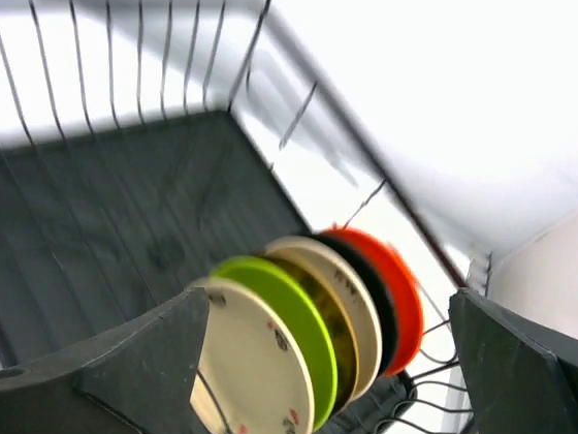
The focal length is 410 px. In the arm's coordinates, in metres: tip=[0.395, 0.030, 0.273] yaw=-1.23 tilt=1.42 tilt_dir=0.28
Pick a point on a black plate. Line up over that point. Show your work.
Black plate: at (367, 274)
Going straight down, the gripper lands at: (211, 406)
Error right in the image ≈ 0.092 m
Error up in the image ≈ 0.088 m
Image right, in the arm's axes = (cos(yaw), sin(yaw)) = (cos(-1.23), sin(-1.23)) = (0.334, -0.942)
Image up, in the arm's axes = (-sin(yaw), cos(yaw)) = (0.942, 0.334)
Move = error right × image right + error up × image up = 0.092 × (0.334, -0.942) + 0.088 × (0.942, 0.334) = (0.114, -0.057) m
Target = tip + move = (0.395, 0.030) + (0.114, -0.057) = (0.509, -0.027) m
Distance to move = √(0.114² + (-0.057)²) = 0.127 m
Lined up already (within 0.02 m)? 0.127 ≥ 0.02, so no
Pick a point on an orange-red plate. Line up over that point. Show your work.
Orange-red plate: at (384, 258)
Going straight down, the gripper lands at: (211, 406)
Error right in the image ≈ 0.108 m
Error up in the image ≈ 0.107 m
Image right, in the arm's axes = (cos(yaw), sin(yaw)) = (cos(-1.23), sin(-1.23)) = (0.334, -0.942)
Image up, in the arm's axes = (-sin(yaw), cos(yaw)) = (0.942, 0.334)
Move = error right × image right + error up × image up = 0.108 × (0.334, -0.942) + 0.107 × (0.942, 0.334) = (0.137, -0.066) m
Target = tip + move = (0.395, 0.030) + (0.137, -0.066) = (0.532, -0.036) m
Distance to move = √(0.137² + (-0.066)²) = 0.152 m
Lined up already (within 0.02 m)? 0.152 ≥ 0.02, so no
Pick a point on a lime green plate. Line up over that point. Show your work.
Lime green plate: at (258, 274)
Going straight down, the gripper lands at: (211, 406)
Error right in the image ≈ 0.008 m
Error up in the image ≈ 0.084 m
Image right, in the arm's axes = (cos(yaw), sin(yaw)) = (cos(-1.23), sin(-1.23)) = (0.334, -0.942)
Image up, in the arm's axes = (-sin(yaw), cos(yaw)) = (0.942, 0.334)
Move = error right × image right + error up × image up = 0.008 × (0.334, -0.942) + 0.084 × (0.942, 0.334) = (0.082, 0.021) m
Target = tip + move = (0.395, 0.030) + (0.082, 0.021) = (0.477, 0.051) m
Distance to move = √(0.082² + 0.021²) = 0.085 m
Lined up already (within 0.02 m)? 0.085 ≥ 0.02, so no
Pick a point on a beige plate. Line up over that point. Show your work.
Beige plate: at (253, 368)
Going straight down, the gripper lands at: (211, 406)
Error right in the image ≈ 0.021 m
Error up in the image ≈ 0.022 m
Image right, in the arm's axes = (cos(yaw), sin(yaw)) = (cos(-1.23), sin(-1.23)) = (0.334, -0.942)
Image up, in the arm's axes = (-sin(yaw), cos(yaw)) = (0.942, 0.334)
Move = error right × image right + error up × image up = 0.021 × (0.334, -0.942) + 0.022 × (0.942, 0.334) = (0.028, -0.012) m
Target = tip + move = (0.395, 0.030) + (0.028, -0.012) = (0.423, 0.018) m
Distance to move = √(0.028² + (-0.012)²) = 0.030 m
Lined up already (within 0.02 m)? 0.030 ≥ 0.02, so no
